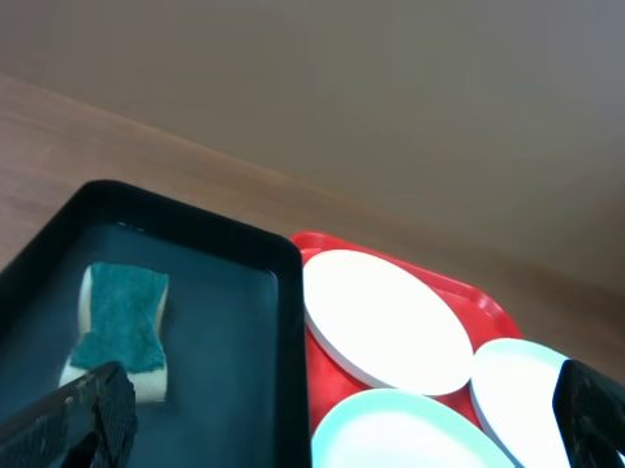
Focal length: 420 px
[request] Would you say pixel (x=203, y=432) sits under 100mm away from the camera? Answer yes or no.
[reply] no
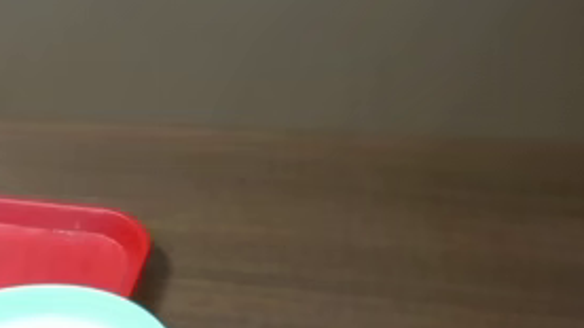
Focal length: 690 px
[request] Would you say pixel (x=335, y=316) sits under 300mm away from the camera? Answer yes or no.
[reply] no
